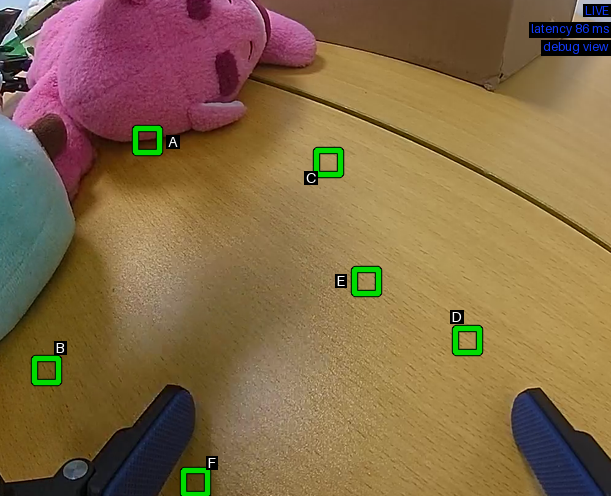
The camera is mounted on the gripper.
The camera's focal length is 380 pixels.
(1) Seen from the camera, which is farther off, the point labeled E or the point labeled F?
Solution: the point labeled E
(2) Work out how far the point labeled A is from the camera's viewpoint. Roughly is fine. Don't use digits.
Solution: twenty-four centimetres
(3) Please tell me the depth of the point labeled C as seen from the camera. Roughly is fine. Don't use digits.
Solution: twenty centimetres
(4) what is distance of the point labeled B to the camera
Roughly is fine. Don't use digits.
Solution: thirteen centimetres
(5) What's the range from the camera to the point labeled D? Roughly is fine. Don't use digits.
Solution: twelve centimetres
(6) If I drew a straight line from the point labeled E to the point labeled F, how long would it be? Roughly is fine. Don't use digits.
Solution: ten centimetres
